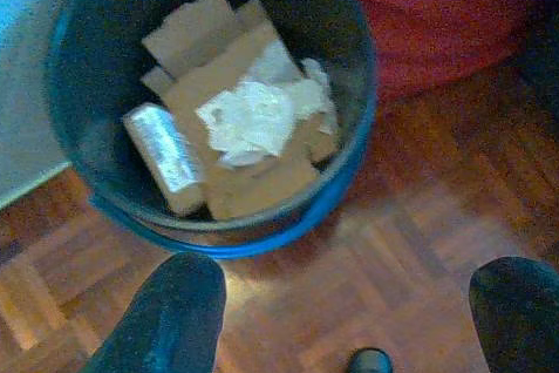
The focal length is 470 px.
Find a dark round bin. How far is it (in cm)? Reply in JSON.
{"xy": [87, 174], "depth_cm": 41.3}
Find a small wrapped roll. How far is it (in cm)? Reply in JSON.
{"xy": [165, 149], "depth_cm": 51.6}
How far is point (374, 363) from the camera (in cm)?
63.6
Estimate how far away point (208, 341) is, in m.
0.09
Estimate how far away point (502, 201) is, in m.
0.68
